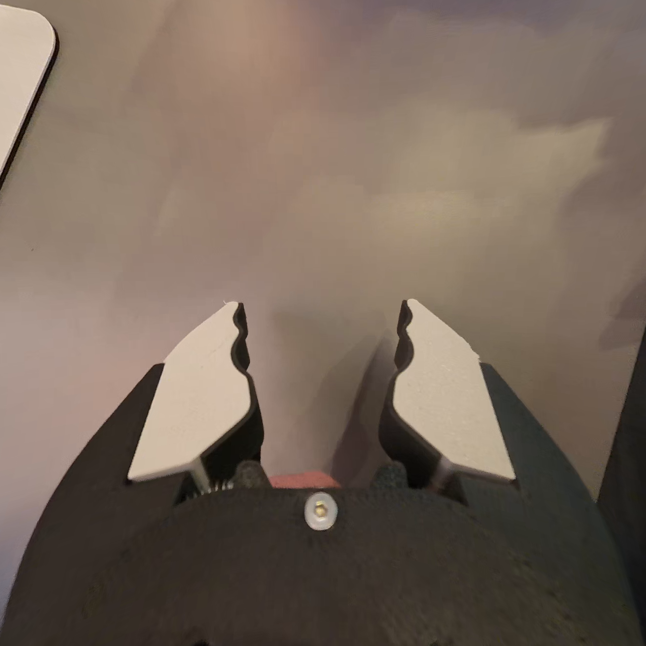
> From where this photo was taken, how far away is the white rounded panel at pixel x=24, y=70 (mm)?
194 millimetres.
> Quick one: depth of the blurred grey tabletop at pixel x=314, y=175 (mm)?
171 millimetres.
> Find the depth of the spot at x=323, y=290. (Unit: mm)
163 millimetres.
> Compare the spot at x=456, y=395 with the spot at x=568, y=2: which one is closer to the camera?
The spot at x=456, y=395.
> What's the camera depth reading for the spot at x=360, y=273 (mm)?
162 millimetres.
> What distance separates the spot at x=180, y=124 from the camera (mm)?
183 millimetres.
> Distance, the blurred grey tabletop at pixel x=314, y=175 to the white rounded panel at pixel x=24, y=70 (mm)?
227 millimetres.
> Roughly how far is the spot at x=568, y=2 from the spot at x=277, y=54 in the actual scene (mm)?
184 millimetres.
